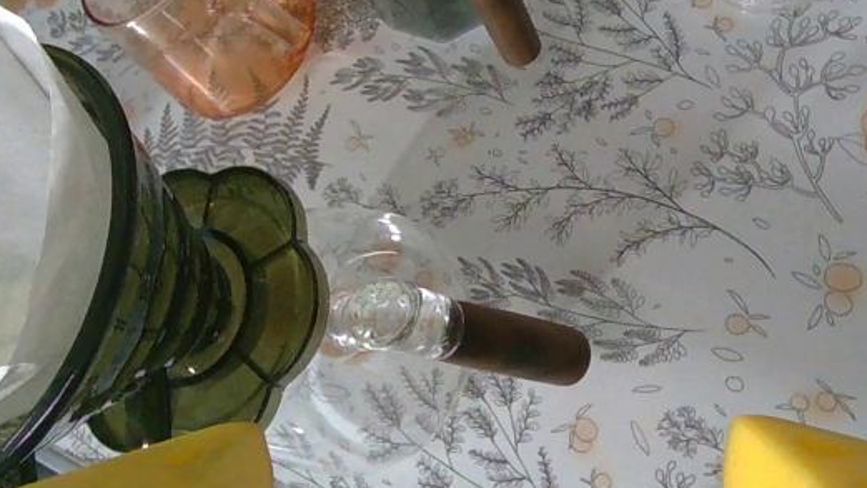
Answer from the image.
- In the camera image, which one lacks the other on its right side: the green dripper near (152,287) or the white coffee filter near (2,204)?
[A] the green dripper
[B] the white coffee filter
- [A] the green dripper
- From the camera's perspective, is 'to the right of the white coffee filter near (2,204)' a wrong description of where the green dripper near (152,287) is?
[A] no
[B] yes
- [A] no
